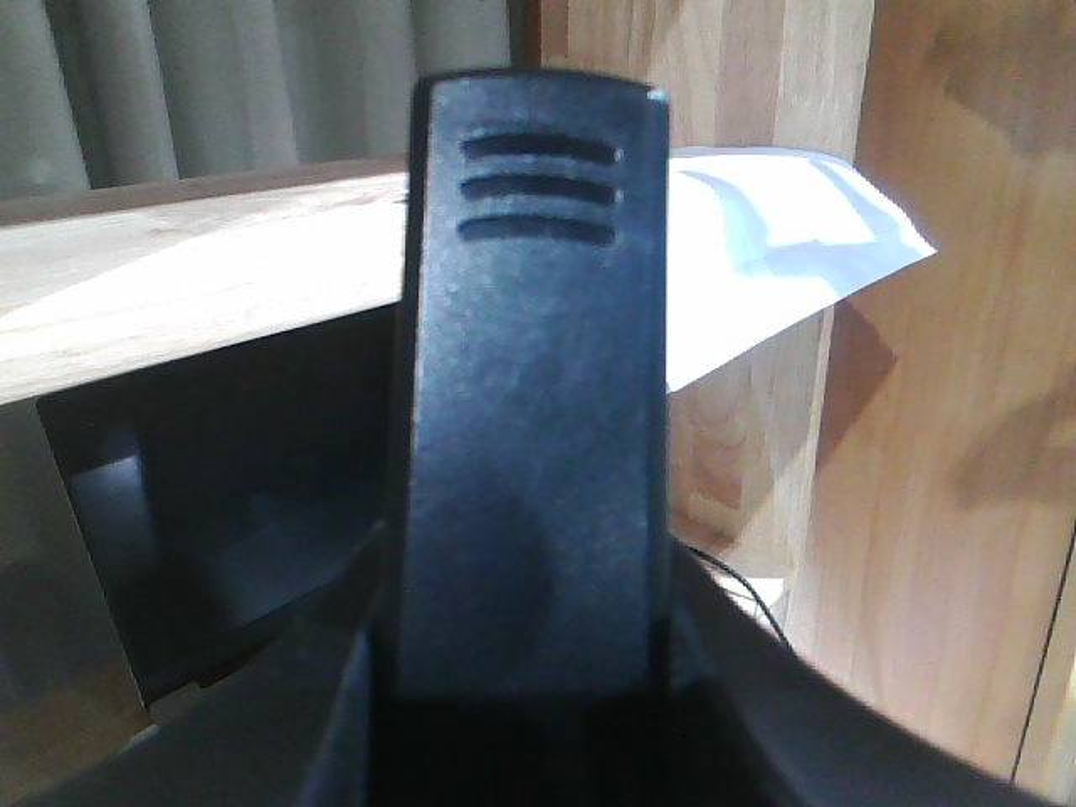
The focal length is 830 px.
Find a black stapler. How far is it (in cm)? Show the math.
Pixel: (530, 337)
Edges: (397, 437), (664, 437)
Apparent span = 664 - 397 = 267 px
Physical span ≈ 2.9 cm
Depth = focal length * physical span / apparent span = 830 * 2.9 / 267 = 9.0 cm
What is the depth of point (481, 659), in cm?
8.8
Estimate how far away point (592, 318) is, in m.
0.091
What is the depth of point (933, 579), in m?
0.712
